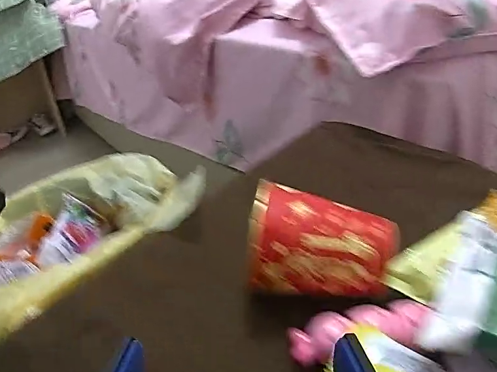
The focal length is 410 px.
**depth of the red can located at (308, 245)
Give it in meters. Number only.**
0.229

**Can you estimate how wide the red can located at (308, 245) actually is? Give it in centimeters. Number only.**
5.9

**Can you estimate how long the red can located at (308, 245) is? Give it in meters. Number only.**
0.084

